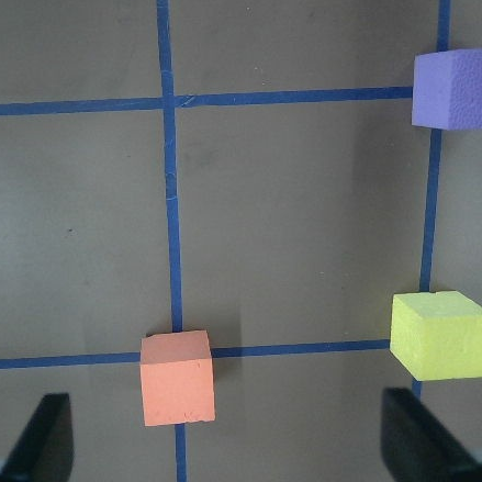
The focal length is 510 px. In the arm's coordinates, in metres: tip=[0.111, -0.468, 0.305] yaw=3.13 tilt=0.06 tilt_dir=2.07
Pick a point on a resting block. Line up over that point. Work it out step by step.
Resting block: at (464, 89)
Where the gripper would land: (189, 227)
Offset right in the image ≈ 0.209 m
Offset up in the image ≈ 0.110 m
Image right, in the arm's axes = (cos(yaw), sin(yaw)) = (cos(3.13), sin(3.13)) = (-1.000, 0.012)
Image up, in the arm's axes = (-sin(yaw), cos(yaw)) = (-0.012, -1.000)
Move = offset right × image right + offset up × image up = 0.209 × (-1.000, 0.012) + 0.110 × (-0.012, -1.000) = (-0.210, -0.107) m
Goal = tip + move = (0.111, -0.468) + (-0.210, -0.107) = (-0.099, -0.575) m
Distance to move = √((-0.210)² + (-0.107)²) = 0.236 m
Lined up before the move (within 0.02 m)? 0.236 ≥ 0.02, so no
